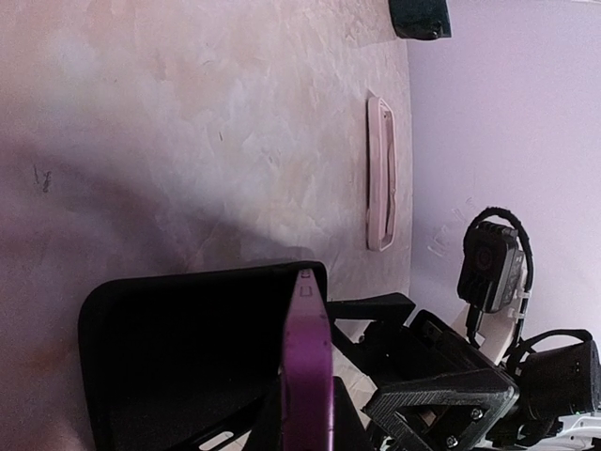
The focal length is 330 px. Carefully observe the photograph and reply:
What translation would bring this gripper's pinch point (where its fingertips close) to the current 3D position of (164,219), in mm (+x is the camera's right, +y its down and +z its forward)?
(-47, -53, 12)

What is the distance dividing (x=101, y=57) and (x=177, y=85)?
32mm

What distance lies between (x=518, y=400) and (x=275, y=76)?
279 millimetres

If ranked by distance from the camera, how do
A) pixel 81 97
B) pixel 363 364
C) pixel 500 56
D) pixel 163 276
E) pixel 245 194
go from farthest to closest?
1. pixel 500 56
2. pixel 363 364
3. pixel 245 194
4. pixel 163 276
5. pixel 81 97

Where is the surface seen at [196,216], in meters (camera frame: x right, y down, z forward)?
(-0.039, -0.004, 0.119)

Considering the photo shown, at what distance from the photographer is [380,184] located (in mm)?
327

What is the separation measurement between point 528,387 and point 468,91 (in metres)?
0.55

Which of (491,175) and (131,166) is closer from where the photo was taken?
(131,166)

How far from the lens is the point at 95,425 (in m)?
0.07

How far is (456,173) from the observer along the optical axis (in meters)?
0.58

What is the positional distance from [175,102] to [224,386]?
107 mm

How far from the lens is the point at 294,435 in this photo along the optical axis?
59 millimetres

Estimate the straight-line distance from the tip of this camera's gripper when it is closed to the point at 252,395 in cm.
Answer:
4.9

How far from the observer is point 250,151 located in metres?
0.15

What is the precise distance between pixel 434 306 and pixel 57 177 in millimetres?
666

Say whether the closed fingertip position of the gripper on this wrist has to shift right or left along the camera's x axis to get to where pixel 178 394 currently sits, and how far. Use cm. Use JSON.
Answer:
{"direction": "left", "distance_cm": 4.3}

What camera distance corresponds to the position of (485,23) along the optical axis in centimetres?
51.0

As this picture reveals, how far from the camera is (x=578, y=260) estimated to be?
0.47 metres

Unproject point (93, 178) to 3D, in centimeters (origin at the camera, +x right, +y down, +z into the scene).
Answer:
(-5.9, -1.4, 8.1)

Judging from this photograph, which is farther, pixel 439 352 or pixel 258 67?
pixel 439 352

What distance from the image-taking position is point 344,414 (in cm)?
7.0

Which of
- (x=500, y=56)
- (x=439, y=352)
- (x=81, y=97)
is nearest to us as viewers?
(x=81, y=97)

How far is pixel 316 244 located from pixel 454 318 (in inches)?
20.44

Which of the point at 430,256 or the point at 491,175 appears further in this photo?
the point at 430,256

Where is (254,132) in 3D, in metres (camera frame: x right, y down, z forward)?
(-0.022, -0.044, 0.149)

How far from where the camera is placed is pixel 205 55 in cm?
11.6

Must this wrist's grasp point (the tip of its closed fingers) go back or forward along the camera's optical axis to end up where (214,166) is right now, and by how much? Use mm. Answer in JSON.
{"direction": "forward", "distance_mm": 32}
